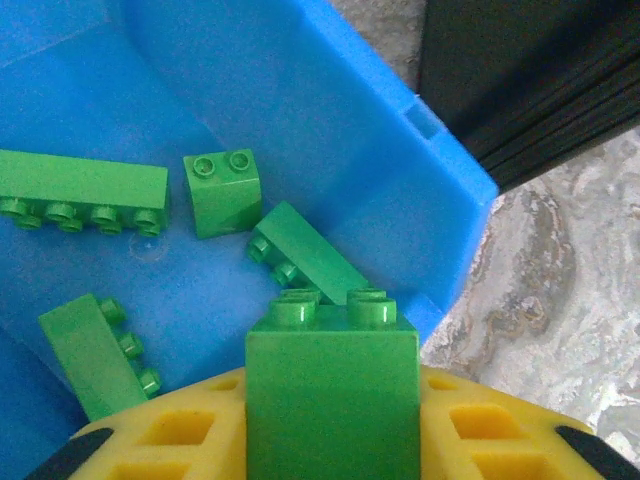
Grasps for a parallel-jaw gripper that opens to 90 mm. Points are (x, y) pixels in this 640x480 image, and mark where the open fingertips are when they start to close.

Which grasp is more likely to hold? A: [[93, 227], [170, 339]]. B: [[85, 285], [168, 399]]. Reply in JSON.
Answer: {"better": "B", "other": "slips"}

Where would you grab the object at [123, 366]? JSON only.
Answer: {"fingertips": [[56, 293], [160, 415]]}

